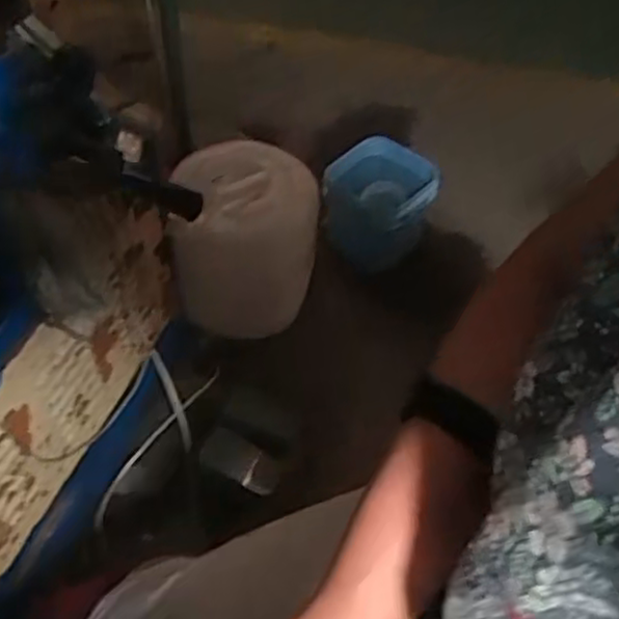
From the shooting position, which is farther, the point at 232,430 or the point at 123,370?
the point at 232,430

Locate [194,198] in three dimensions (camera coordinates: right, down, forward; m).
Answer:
(-0.099, -0.096, 0.625)

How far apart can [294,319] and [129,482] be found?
1.620 ft

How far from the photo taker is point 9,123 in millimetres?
635

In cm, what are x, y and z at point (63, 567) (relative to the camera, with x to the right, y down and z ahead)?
(-42.3, 44.0, 128.0)

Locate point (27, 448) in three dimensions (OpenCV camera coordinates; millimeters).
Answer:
(-377, 185, 978)

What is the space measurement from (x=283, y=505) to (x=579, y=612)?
1.076 m

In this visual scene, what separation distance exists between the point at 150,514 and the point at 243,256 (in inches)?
20.39

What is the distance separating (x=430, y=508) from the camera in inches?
15.15

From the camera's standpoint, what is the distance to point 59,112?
0.630m

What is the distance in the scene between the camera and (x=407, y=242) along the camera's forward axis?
1.724 meters

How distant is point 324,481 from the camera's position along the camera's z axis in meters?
1.366

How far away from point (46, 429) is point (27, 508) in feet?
0.371

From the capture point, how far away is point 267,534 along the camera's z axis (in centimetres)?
61.5

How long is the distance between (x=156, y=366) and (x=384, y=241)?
671mm

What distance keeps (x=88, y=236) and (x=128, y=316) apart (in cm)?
21.9

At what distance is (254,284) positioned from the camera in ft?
5.022

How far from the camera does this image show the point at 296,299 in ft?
5.234

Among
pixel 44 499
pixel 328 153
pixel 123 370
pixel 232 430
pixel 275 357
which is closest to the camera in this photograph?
pixel 44 499

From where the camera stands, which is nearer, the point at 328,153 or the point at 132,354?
the point at 132,354

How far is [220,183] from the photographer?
1.459 m

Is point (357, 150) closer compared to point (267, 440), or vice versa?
point (267, 440)

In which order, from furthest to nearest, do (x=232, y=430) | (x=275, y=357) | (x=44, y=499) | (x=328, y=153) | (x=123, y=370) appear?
(x=328, y=153) → (x=275, y=357) → (x=232, y=430) → (x=123, y=370) → (x=44, y=499)
